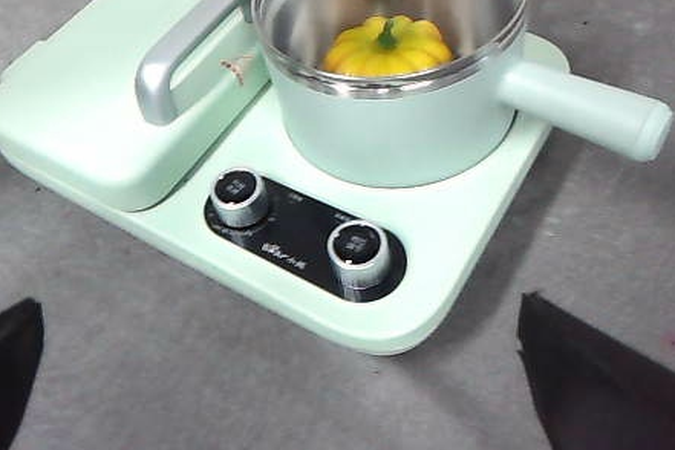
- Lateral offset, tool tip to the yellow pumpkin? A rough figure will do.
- 0.06m to the right
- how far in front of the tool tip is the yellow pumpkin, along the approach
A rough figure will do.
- 0.31m
